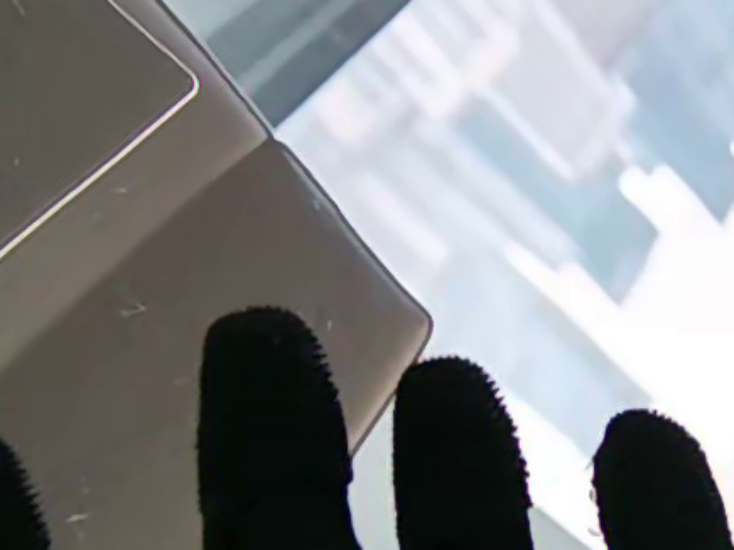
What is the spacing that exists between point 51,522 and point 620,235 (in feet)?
1.53

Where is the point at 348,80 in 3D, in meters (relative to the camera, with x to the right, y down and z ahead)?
(-0.008, -0.133, 0.665)

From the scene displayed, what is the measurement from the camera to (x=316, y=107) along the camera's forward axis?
2.125 ft

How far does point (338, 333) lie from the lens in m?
0.59

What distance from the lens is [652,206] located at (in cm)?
76.4

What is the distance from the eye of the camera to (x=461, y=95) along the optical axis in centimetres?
70.6

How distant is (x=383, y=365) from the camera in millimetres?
601

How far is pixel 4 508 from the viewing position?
0.12 meters

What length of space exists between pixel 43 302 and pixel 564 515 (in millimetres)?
358

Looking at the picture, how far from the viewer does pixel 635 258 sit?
739mm

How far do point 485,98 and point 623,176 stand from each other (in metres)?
0.14

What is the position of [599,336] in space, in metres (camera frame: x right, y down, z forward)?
(0.182, 0.047, 0.698)

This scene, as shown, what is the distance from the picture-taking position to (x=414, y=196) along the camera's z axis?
66.0cm

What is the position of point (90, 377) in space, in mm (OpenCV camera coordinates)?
(-139, 55, 519)

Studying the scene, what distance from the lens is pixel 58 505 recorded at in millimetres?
491

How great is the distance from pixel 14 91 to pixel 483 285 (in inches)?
12.09
